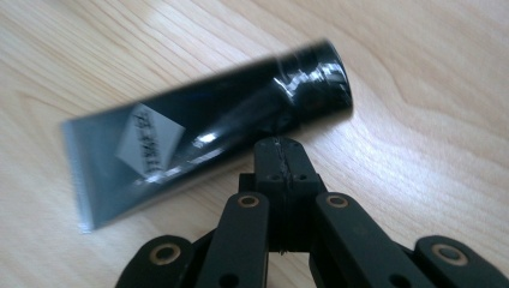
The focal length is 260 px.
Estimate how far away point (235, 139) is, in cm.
11.6
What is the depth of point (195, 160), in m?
0.116
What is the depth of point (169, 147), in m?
0.115
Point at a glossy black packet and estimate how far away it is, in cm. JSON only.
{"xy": [142, 145], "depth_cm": 11.5}
